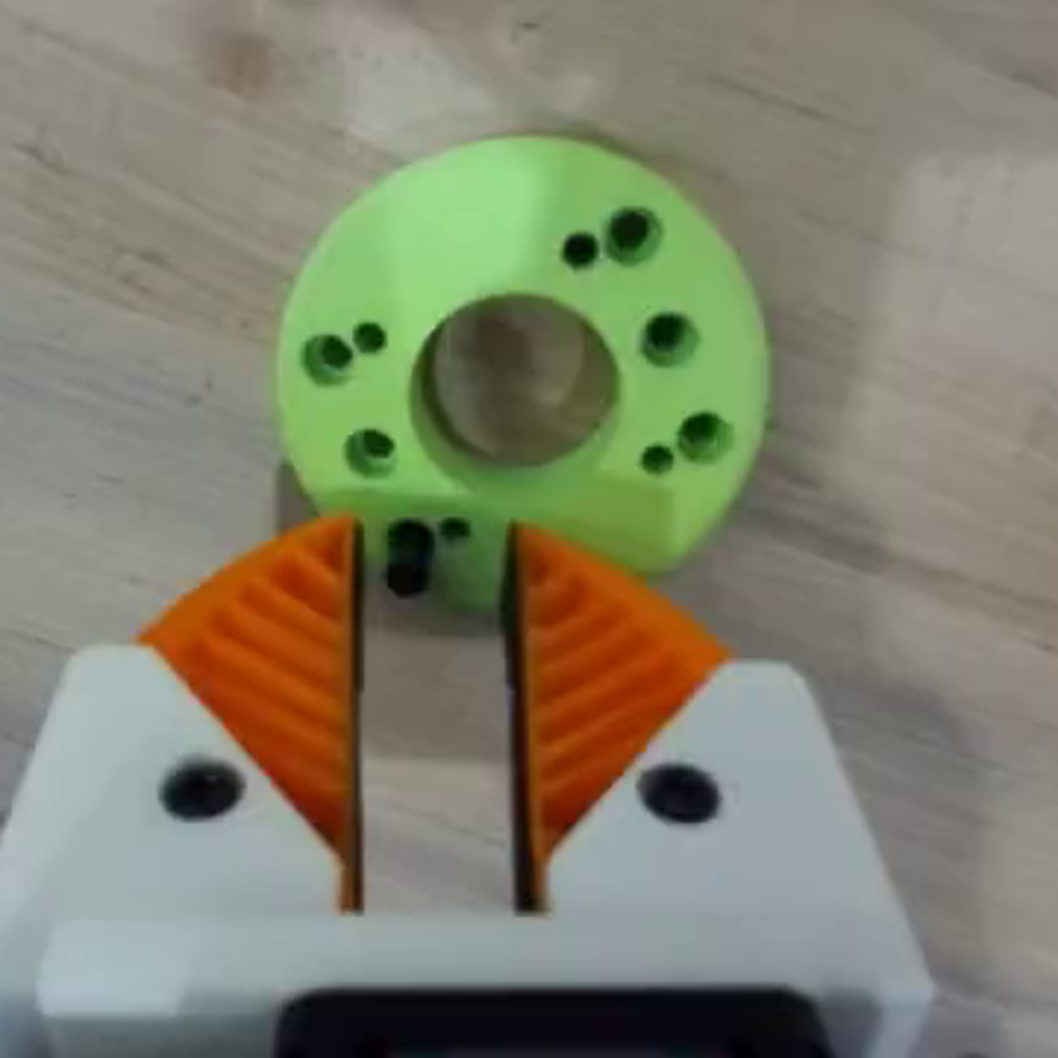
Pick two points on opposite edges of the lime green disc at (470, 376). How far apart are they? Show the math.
True size ≈ 8.8 cm
Edge pixels: (281, 415), (759, 318)
Apparent size = √((759 − 281)² + (415 − 318)²) = 488 px
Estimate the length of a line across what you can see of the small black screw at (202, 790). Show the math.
True size ≈ 1.0 cm
Edge pixels: (163, 790), (242, 790)
Apparent size = 242 − 163 = 79 px
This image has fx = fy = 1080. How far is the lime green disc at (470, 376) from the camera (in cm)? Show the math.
Depth = focal length × true size / apparent size = 1080 × 8.8 / 488 = 19.5 cm
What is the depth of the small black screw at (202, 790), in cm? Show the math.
Depth = focal length × true size / apparent size = 1080 × 1.0 / 79 = 13.7 cm
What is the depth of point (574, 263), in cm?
18.9
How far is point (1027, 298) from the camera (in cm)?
19.8
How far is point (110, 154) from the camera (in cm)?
20.7
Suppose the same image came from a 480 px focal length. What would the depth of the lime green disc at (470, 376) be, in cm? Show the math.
Depth = focal length × true size / apparent size = 480 × 8.8 / 488 = 8.7 cm
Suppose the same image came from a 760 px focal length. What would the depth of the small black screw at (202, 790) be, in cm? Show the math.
Depth = focal length × true size / apparent size = 760 × 1.0 / 79 = 9.6 cm
